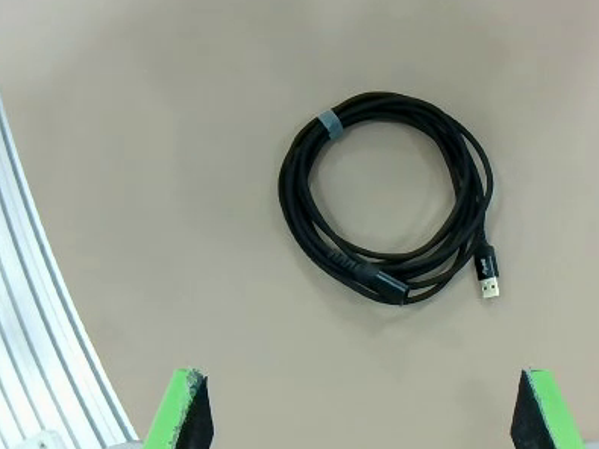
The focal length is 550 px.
Query: Next, the distance between the surface at x=55, y=398 and the surface at x=335, y=267. Use cm.
Result: The estimated distance from the surface at x=335, y=267 to the surface at x=55, y=398 is 36.3 cm.
Query: What's the z-distance of the surface at x=583, y=111 from the camera in cm?
Result: The photo places the surface at x=583, y=111 at a depth of 36.6 cm.
Query: distance camera the surface at x=335, y=267
Use cm.
Result: The surface at x=335, y=267 appears at a camera distance of 34.7 cm.
Query: How far does the camera sit from the surface at x=478, y=90 in cm?
Result: The camera is separated from the surface at x=478, y=90 by 38.0 cm.
Query: What is the distance between the camera and the surface at x=508, y=240 in cm?
Result: From the viewpoint of this photo, the surface at x=508, y=240 is 35.3 cm away.
Query: Please estimate how far the surface at x=508, y=240 lies from the surface at x=478, y=90. Use cm.
Result: As the crow flies, the surface at x=508, y=240 to the surface at x=478, y=90 is 11.4 cm.
Query: Looking at this photo, what's the depth of the surface at x=361, y=225 in cm?
Result: The z-distance from the camera to the surface at x=361, y=225 is 36.8 cm.
Query: Tell me the distance between the camera and the surface at x=55, y=398. Use cm.
Result: From where the picture was taken, the surface at x=55, y=398 is about 51.9 cm away.
